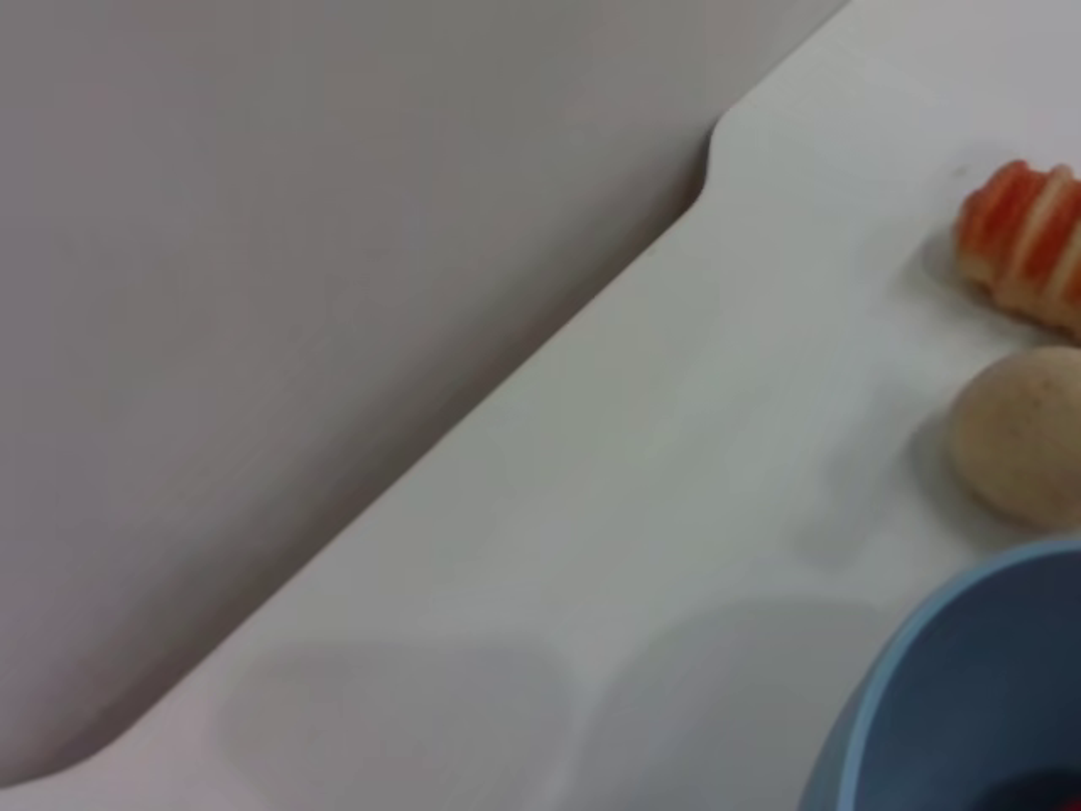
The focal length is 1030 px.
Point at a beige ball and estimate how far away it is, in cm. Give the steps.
Position in the image: (1015, 418)
Edges: (1014, 355), (1014, 517)
Span in pixels = 517 - 355 = 162 px
Real span ≈ 5.3 cm
Depth = focal length * real span / span in pixels = 1030 * 5.3 / 162 = 33.7 cm
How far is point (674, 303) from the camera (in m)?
0.412
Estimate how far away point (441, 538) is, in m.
0.358
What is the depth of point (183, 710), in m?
0.329
